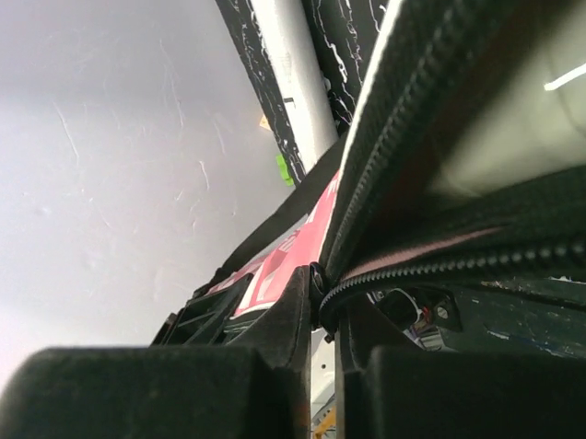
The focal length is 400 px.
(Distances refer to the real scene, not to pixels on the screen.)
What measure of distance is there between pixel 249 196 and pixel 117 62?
339 millimetres

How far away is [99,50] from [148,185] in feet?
0.81

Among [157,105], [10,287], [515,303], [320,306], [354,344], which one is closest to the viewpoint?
[354,344]

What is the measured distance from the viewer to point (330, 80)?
0.57m

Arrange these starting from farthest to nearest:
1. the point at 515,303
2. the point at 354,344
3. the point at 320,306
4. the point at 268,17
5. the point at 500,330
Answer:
the point at 268,17 > the point at 500,330 > the point at 515,303 > the point at 320,306 > the point at 354,344

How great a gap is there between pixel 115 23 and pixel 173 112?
176mm

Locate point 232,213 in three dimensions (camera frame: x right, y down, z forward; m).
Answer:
(-0.121, -0.013, 0.833)

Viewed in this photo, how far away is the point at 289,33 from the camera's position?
52.9cm

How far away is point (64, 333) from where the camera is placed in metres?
0.71

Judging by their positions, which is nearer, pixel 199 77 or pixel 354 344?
pixel 354 344

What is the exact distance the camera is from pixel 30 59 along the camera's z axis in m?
0.69

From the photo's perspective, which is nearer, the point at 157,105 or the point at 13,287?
the point at 13,287

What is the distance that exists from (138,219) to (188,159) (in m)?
0.15

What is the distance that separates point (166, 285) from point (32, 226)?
235 millimetres

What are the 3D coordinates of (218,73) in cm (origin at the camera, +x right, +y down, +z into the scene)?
(-14.7, -29.4, 81.8)

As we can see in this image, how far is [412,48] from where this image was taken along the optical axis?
0.06 m

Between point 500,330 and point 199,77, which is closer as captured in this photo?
point 500,330

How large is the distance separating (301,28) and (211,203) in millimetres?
398

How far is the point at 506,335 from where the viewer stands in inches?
19.15

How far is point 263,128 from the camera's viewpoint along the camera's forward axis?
0.86m

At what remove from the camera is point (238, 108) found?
0.84m

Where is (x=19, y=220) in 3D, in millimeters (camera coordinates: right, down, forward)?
(-438, 2, 680)

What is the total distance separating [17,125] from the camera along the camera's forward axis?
679 millimetres
